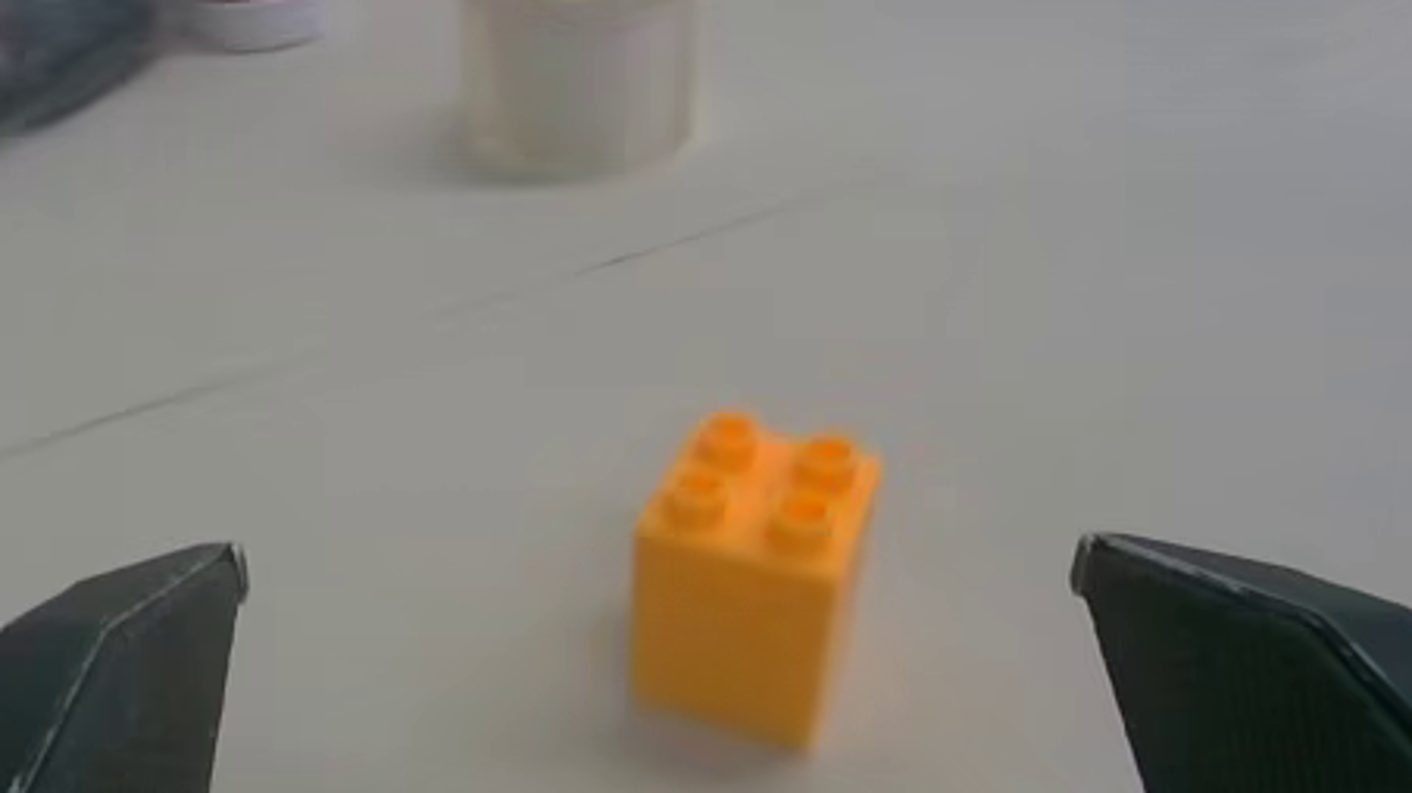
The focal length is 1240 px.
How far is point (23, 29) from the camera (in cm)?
41.0
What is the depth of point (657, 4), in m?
0.36
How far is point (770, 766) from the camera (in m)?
0.19
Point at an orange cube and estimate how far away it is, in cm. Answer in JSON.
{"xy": [757, 576], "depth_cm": 17.9}
